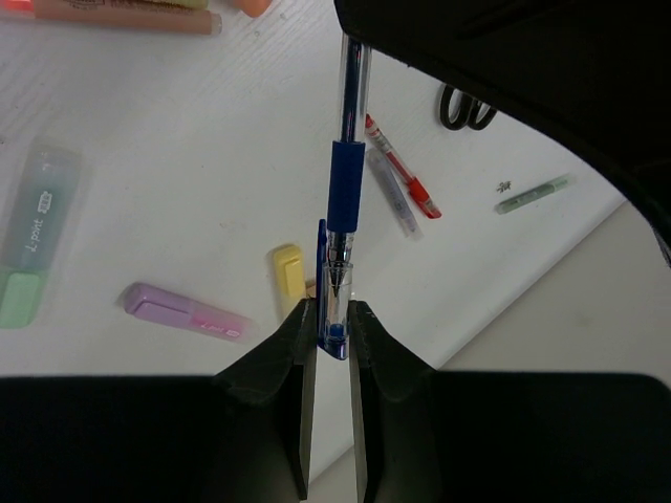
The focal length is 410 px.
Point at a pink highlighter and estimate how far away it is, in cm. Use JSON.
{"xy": [148, 303], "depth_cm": 28.2}
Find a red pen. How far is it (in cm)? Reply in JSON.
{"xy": [417, 193], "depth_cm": 36.5}
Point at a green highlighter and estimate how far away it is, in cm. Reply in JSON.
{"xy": [49, 178], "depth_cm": 21.4}
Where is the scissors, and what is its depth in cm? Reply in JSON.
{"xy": [469, 112], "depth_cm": 33.2}
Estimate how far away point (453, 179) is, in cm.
38.8
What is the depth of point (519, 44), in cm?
8.9
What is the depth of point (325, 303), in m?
0.14
